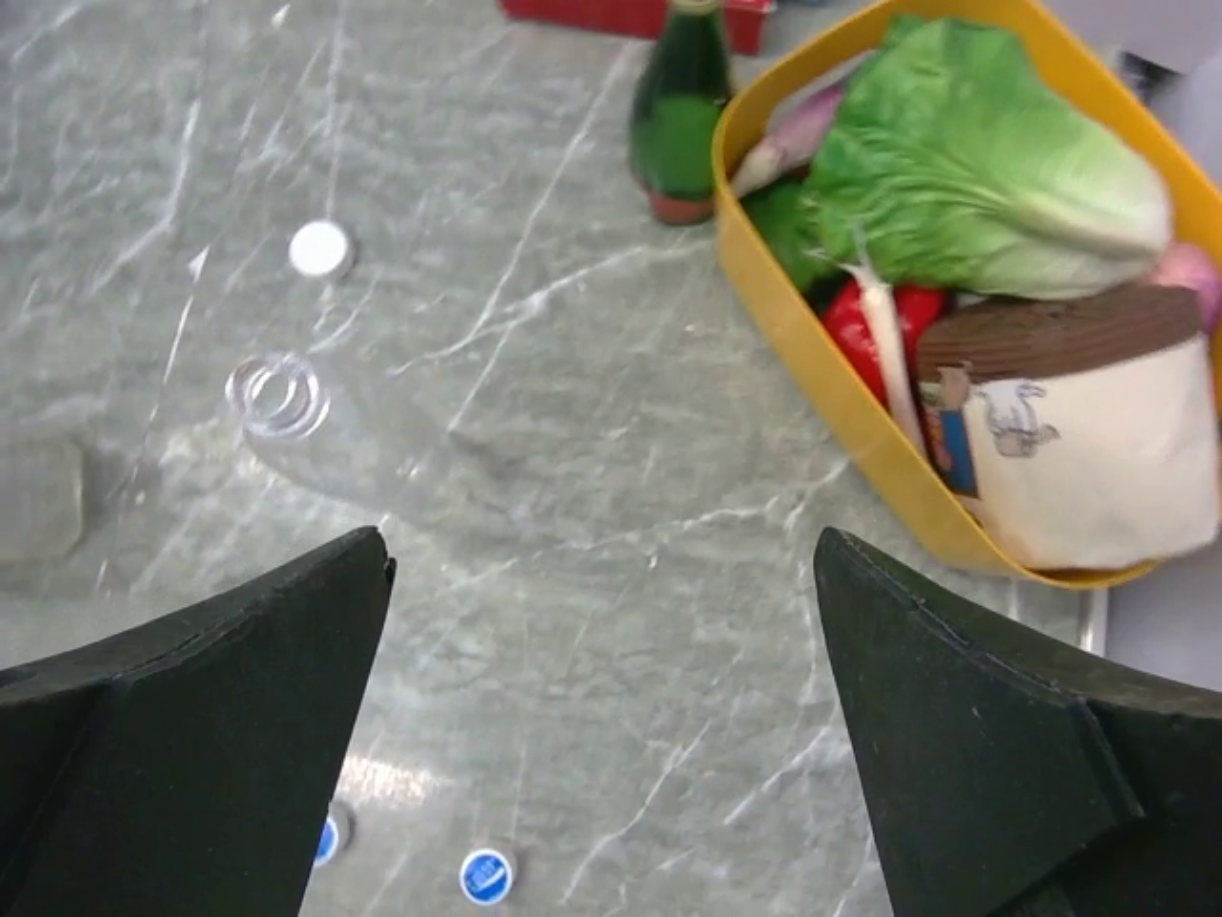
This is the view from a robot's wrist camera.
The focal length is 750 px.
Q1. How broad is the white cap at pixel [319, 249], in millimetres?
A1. 44 mm

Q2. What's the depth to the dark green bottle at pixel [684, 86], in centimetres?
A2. 38.8 cm

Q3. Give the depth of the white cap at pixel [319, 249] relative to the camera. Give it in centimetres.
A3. 49.5 cm

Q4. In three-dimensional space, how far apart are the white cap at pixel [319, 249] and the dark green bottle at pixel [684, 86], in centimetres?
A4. 26.2 cm

